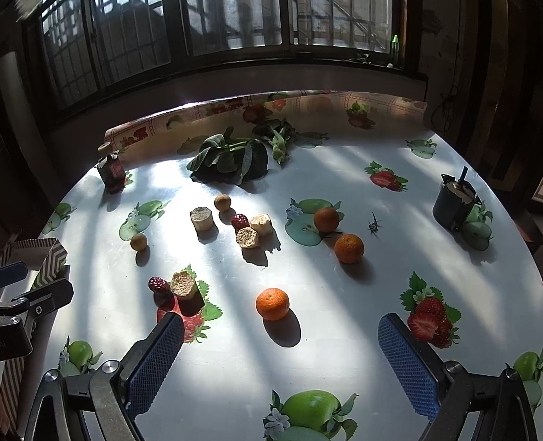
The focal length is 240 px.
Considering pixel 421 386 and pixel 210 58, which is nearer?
pixel 421 386

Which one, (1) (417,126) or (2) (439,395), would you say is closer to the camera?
(2) (439,395)

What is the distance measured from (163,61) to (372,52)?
1240 millimetres

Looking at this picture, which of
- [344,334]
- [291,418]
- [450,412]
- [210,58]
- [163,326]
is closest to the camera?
[450,412]

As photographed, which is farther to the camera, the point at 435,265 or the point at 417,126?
the point at 417,126

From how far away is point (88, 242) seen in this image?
0.325 m

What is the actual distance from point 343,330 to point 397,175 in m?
0.310

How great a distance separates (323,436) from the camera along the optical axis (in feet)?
0.436

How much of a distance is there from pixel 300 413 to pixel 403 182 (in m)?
0.379

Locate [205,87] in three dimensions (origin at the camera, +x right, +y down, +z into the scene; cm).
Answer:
(-36.3, -74.1, 115.7)

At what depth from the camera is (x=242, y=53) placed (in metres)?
1.125

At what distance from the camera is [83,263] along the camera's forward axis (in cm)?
29.1

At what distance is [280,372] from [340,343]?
0.201ft

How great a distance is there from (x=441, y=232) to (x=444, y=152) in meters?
0.262

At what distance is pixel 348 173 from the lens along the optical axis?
394 mm

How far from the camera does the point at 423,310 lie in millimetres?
207

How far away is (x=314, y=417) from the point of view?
0.147 metres

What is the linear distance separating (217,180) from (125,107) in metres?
1.336

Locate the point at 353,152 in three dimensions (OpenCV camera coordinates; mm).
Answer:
(161, -138, 451)

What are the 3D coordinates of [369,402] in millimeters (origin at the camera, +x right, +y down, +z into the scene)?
(84, 153, 150)

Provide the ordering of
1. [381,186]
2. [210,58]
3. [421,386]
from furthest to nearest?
1. [210,58]
2. [381,186]
3. [421,386]

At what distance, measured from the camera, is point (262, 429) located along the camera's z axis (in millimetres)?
142

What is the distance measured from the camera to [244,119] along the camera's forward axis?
22.48 inches
